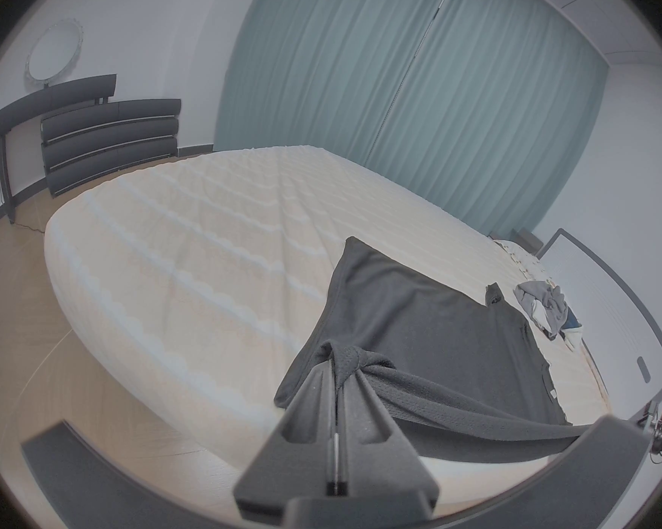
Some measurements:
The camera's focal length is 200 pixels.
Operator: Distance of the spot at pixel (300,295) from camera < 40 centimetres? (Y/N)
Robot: Y
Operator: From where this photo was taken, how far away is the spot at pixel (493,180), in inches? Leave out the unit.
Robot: 50
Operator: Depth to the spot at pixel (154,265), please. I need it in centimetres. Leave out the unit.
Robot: 18
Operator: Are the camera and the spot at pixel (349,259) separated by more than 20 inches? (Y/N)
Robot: N
